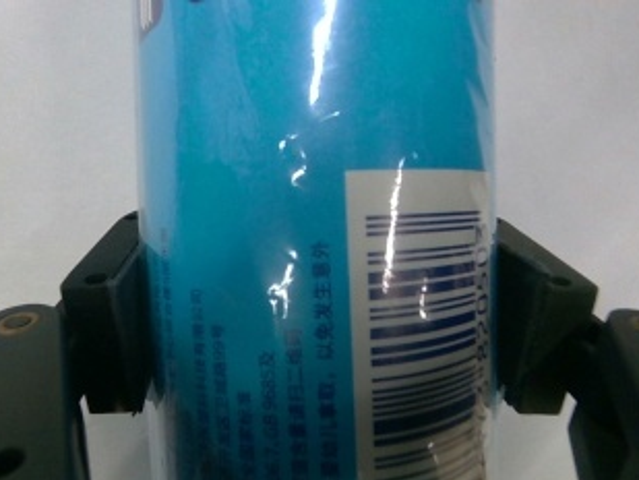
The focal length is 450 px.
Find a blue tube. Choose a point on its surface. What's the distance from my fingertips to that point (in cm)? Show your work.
Where the fingertips would meet: pixel (299, 229), depth ≈ 10.8 cm
Blue tube: pixel (317, 100), depth ≈ 5.9 cm
Forward = object depth − fingertip depth = 5.9 − 10.8 = -4.9 cm
Right of the fingertips ≈ 0.0 cm
Down from the fingertips ≈ -1.5 cm
Distance = √(forward² + right² + down²) = √((-4.9)² + 0.0² + (-1.5)²) = 5.1 cm
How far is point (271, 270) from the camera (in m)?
0.061
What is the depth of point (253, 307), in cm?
6.2
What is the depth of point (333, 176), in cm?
6.0
